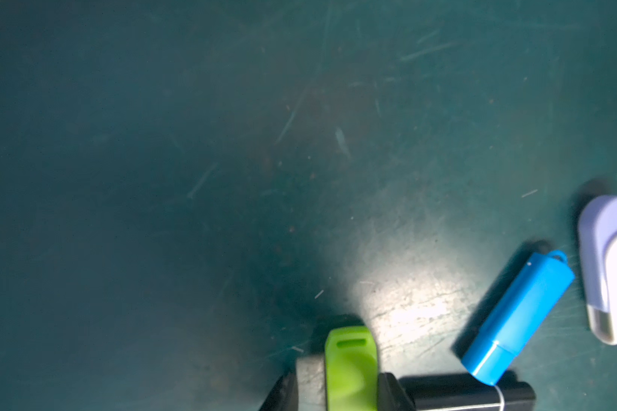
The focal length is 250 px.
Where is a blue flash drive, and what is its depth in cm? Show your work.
Position in the image: (544, 278)
Endpoints: (472, 375), (563, 252)
Size in the image = sqrt((563 - 472)^2 + (375 - 252)^2) = 153 px
Physical size ≈ 5.6 cm
Depth = focal length * physical size / size in the image = 250 * 5.6 / 153 = 9.2 cm
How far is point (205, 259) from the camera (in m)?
0.081
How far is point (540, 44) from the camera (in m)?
0.078
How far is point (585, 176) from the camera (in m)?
0.091
